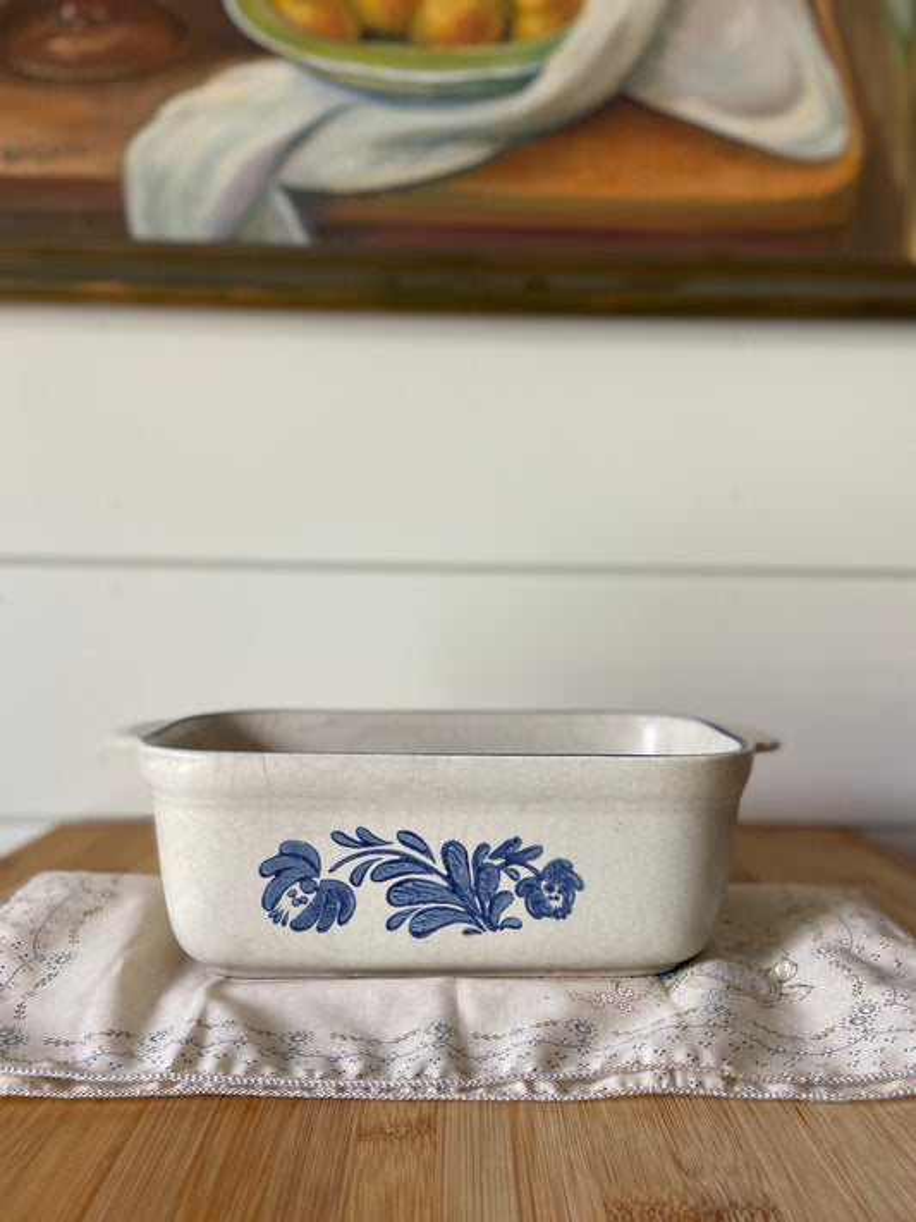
Question: What depth would a depth sensor at the camera report for the ceramic loaf pan, in cm?
Answer: 53.9

